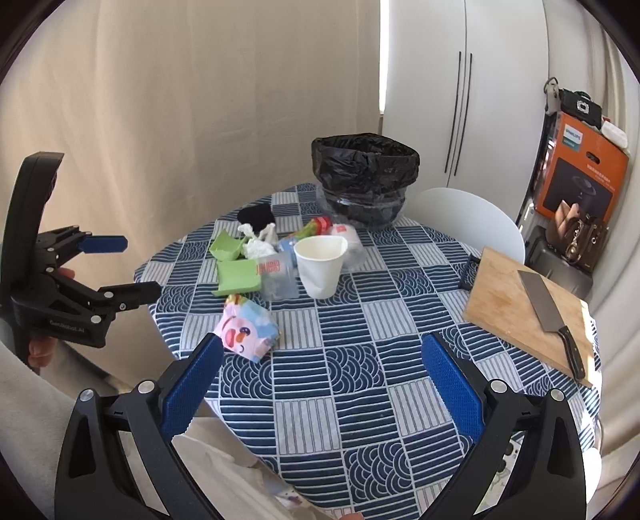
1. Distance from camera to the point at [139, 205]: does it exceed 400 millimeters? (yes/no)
Yes
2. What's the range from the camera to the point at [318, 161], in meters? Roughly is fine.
0.50
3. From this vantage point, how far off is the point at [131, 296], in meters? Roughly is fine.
0.13
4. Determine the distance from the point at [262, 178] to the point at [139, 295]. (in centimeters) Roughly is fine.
84
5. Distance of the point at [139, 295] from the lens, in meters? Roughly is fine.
0.14
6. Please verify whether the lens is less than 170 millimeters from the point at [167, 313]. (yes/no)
No
